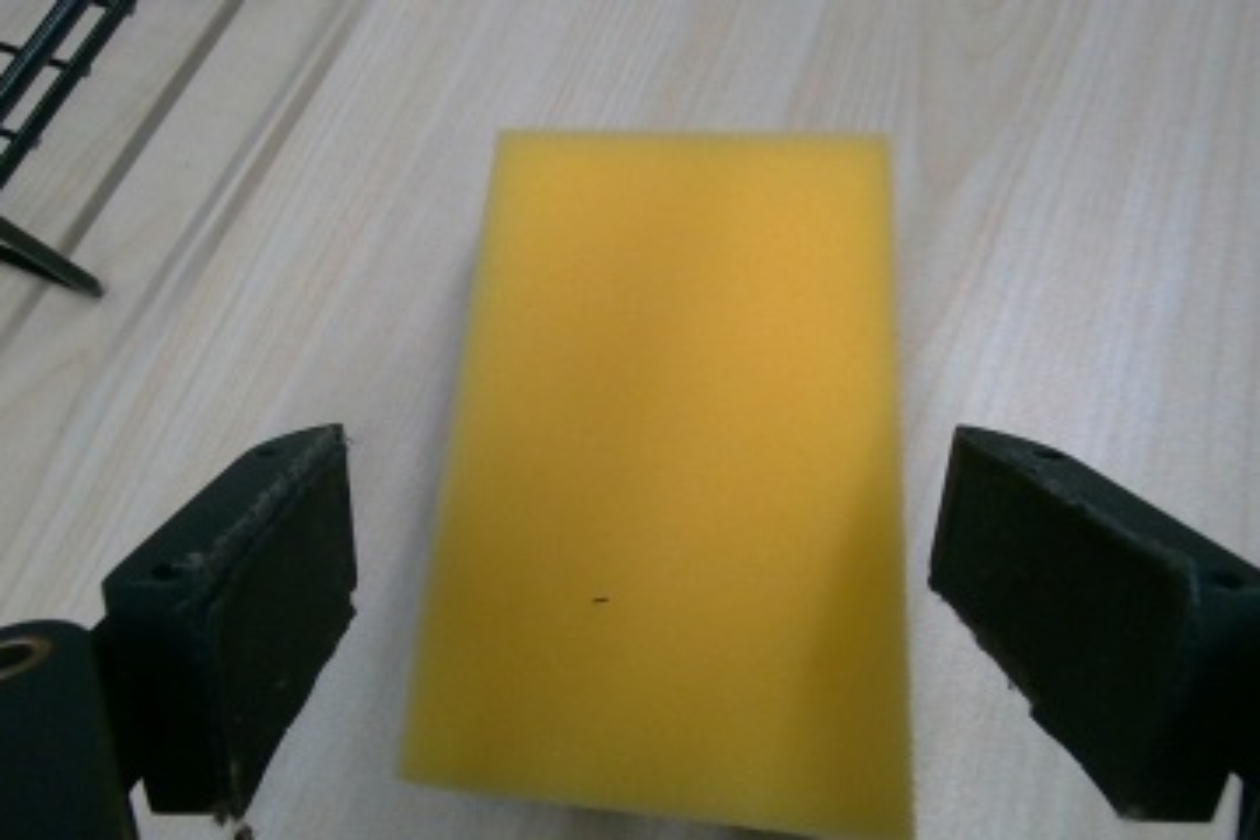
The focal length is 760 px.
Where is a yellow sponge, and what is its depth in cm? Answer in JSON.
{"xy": [677, 474], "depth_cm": 11.4}
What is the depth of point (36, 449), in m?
0.165
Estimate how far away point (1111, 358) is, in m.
0.148
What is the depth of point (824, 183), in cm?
12.8
